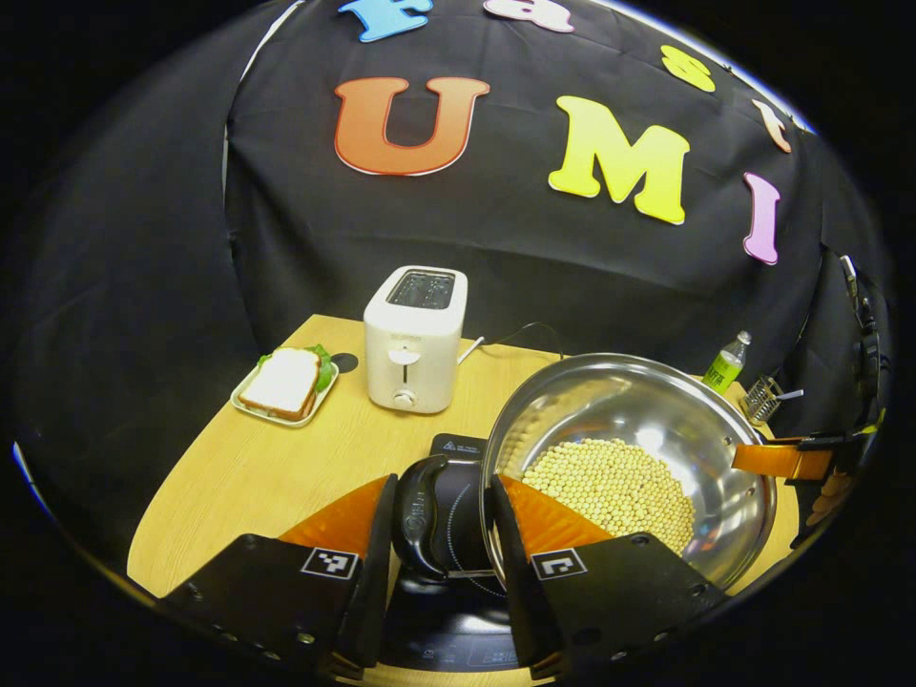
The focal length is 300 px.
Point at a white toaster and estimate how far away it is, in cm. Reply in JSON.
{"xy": [413, 339], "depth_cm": 33.4}
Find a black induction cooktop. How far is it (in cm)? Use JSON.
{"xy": [457, 446], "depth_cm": 31.4}
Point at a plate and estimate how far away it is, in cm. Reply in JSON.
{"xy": [318, 403], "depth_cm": 37.1}
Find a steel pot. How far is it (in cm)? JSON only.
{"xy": [637, 405], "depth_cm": 22.7}
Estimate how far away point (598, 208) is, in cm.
51.8
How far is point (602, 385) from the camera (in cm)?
22.6
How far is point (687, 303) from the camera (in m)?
0.597
